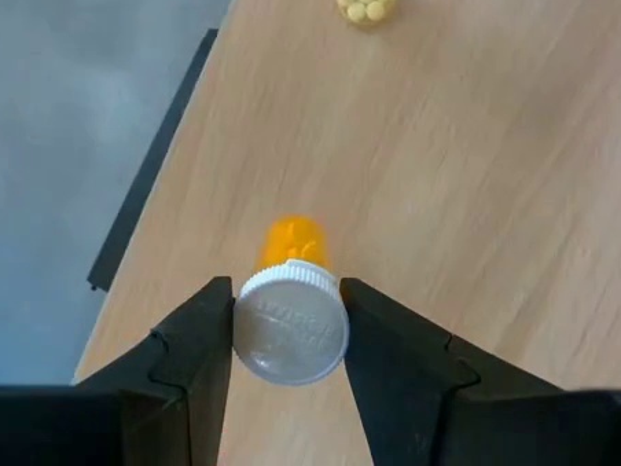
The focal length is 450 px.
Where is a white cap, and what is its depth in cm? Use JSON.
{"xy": [291, 315], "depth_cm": 9.3}
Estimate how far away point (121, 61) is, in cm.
92.8
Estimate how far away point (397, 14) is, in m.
0.160
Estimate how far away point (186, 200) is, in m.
0.171
